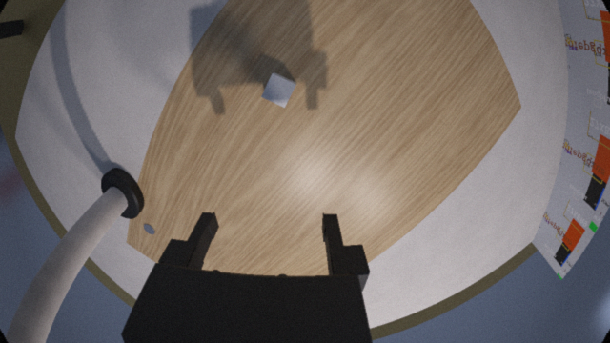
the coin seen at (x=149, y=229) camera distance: 30.2 centimeters
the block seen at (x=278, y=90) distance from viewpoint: 19.0 centimeters
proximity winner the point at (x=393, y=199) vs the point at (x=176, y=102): the point at (x=176, y=102)
